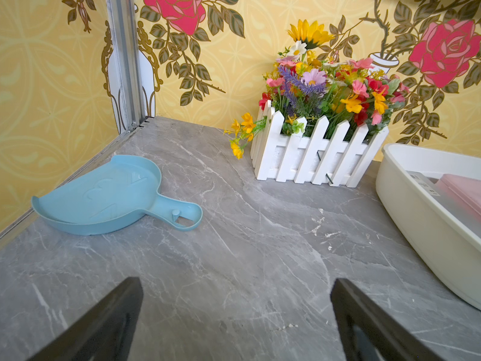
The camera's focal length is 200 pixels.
**Question:** From the jaws, how far left or right is the blue dustpan at (94, 206), in mm? Tell me briefly.
**Answer:** Maybe 180 millimeters to the left.

**Question:** The distance from the gripper fingertips to the pink case at (470, 196) is what, in mm? Tell me briefly.
**Answer:** Around 434 millimeters to the pink case at (470, 196).

**Question:** Given the gripper's current pointing direction, how far ahead of the fingertips is the blue dustpan at (94, 206), in mm? Tell me briefly.
**Answer:** It's 154 millimeters.

